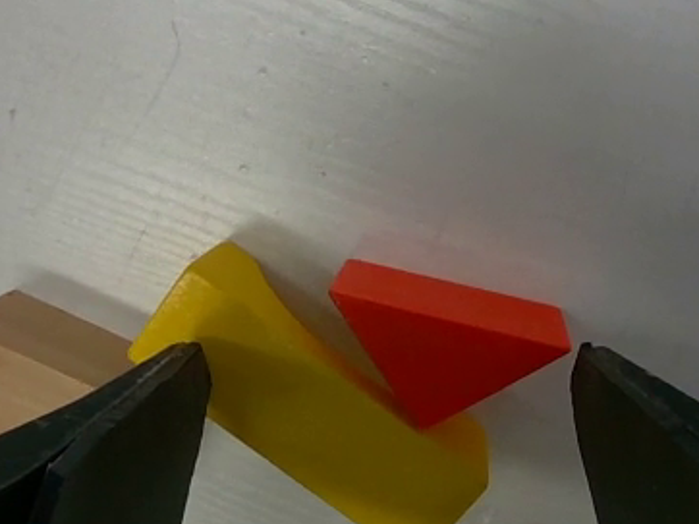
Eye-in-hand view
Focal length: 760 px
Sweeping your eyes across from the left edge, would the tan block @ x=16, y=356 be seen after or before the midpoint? before
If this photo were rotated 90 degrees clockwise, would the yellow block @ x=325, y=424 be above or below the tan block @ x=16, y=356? below
